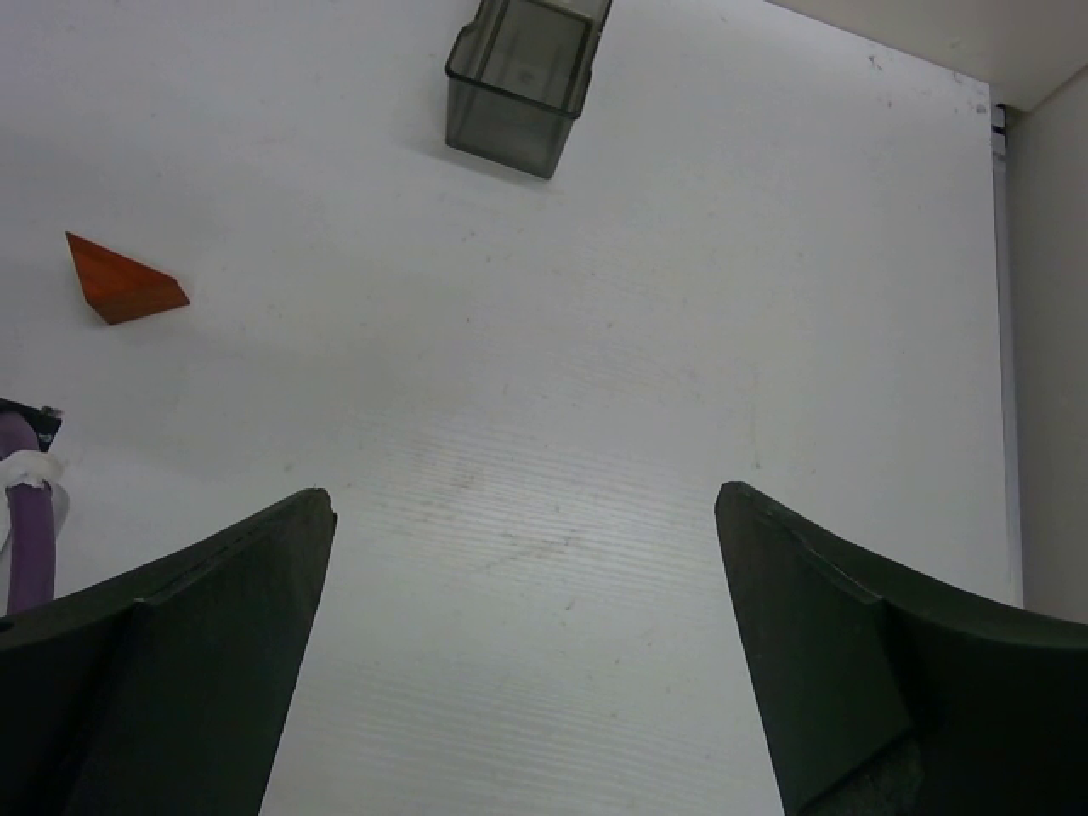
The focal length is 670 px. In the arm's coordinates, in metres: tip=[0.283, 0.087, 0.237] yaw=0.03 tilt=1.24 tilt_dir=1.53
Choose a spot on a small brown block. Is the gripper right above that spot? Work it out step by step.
Small brown block: pixel (123, 289)
Spot straight below the gripper: (454, 596)
Offset right in the image ≈ -0.174 m
Offset up in the image ≈ 0.140 m
Image right, in the arm's axes = (cos(yaw), sin(yaw)) = (cos(0.03), sin(0.03)) = (1.000, 0.030)
Image up, in the arm's axes = (-sin(yaw), cos(yaw)) = (-0.030, 1.000)
Move = offset right × image right + offset up × image up = -0.174 × (1.000, 0.030) + 0.140 × (-0.030, 1.000) = (-0.178, 0.135) m
Goal = tip + move = (0.283, 0.087) + (-0.178, 0.135) = (0.105, 0.222) m
Length of the move = √((-0.178)² + 0.135²) = 0.223 m
Lined up (within 0.02 m)? 0.223 ≥ 0.02, so no
